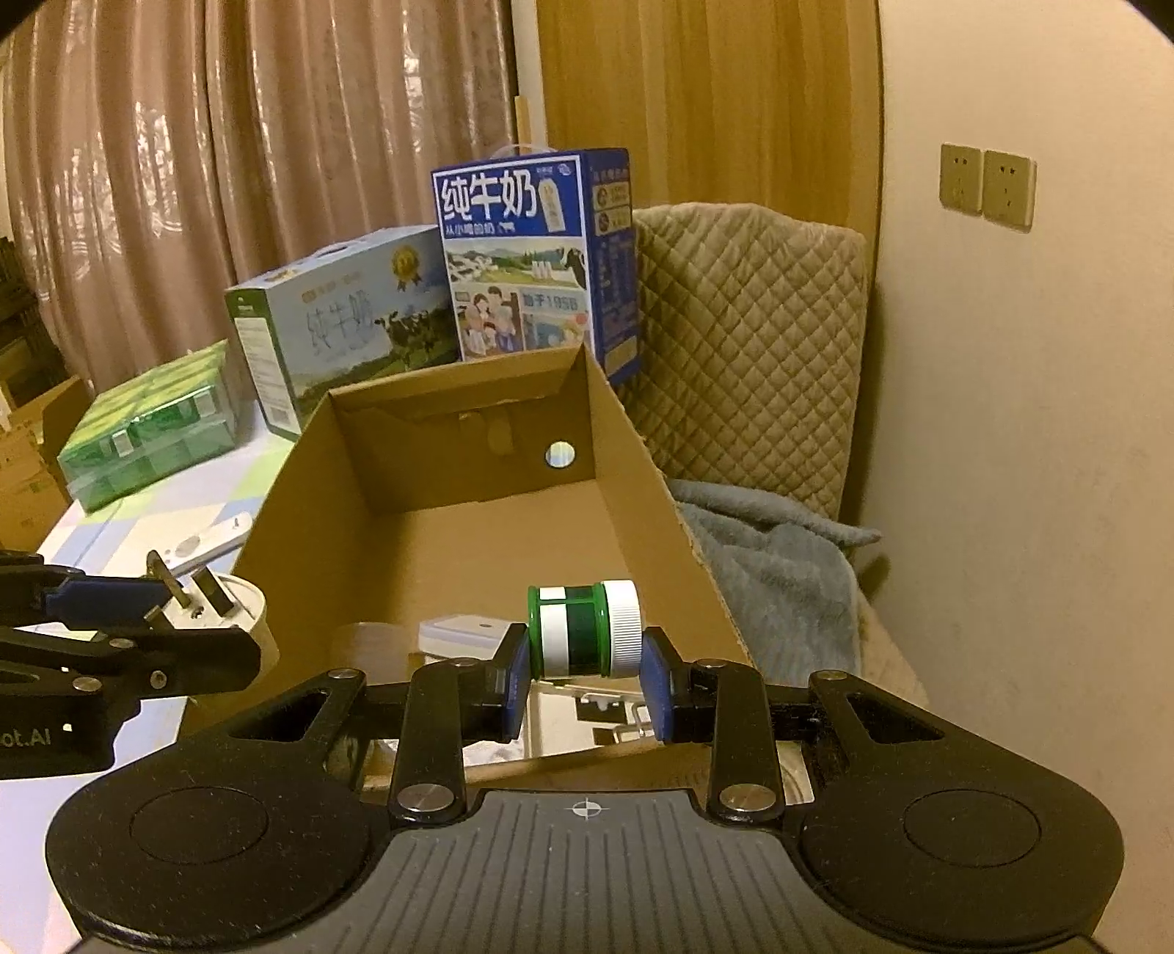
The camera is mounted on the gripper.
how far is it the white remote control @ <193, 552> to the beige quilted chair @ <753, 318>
That's roughly 28.5 inches.
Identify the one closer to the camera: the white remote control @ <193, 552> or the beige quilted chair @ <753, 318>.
Going with the white remote control.
